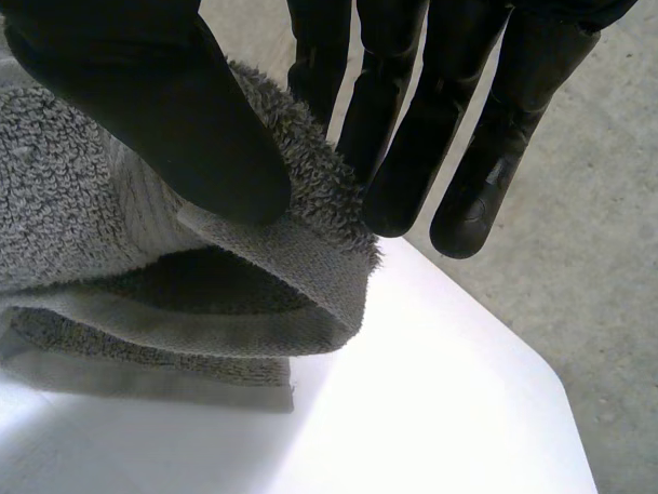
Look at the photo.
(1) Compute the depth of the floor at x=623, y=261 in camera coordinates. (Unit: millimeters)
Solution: 589 mm from the camera.
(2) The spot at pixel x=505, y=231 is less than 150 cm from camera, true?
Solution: yep
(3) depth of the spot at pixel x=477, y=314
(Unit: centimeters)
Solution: Approximately 62 cm.
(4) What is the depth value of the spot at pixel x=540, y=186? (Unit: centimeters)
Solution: Close to 60 cm.
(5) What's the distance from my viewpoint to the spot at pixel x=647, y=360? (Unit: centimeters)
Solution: 62 cm or so.
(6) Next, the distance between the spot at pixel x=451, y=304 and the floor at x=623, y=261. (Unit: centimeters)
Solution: It's about 25 cm.
